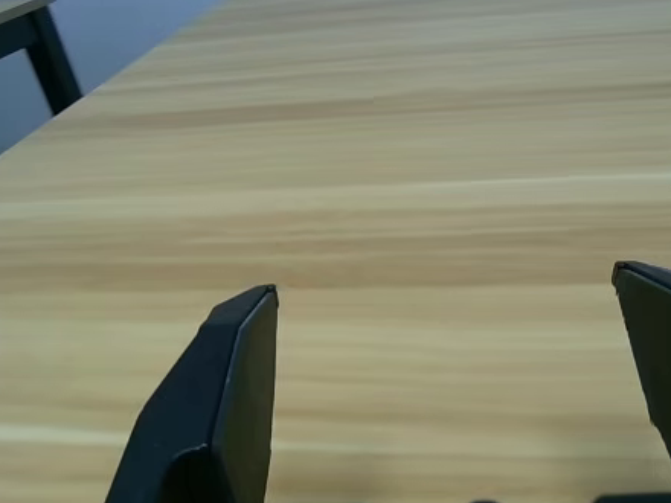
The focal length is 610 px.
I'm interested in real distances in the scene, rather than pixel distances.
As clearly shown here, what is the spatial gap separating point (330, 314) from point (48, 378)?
9.4 cm

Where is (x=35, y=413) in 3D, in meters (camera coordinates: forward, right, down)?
(0.187, -0.091, 0.050)

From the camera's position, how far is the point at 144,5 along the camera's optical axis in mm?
867

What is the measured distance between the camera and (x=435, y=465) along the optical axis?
0.468 ft

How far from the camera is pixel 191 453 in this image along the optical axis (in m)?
0.074

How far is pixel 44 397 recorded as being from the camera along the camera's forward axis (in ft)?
0.633

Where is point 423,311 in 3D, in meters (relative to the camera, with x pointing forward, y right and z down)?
(0.194, 0.029, 0.020)

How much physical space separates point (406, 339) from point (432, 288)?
1.01 inches

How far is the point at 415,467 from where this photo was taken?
14.4 centimetres

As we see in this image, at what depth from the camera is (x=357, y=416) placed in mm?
163

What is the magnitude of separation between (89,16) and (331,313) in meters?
0.864

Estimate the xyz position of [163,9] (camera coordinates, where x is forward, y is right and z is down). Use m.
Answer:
(0.861, -0.237, -0.336)

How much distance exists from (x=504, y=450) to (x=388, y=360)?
4.7cm

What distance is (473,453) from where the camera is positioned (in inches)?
5.66

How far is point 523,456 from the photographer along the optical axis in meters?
0.140

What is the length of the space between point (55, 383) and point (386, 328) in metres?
0.108

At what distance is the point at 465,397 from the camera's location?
16.2cm
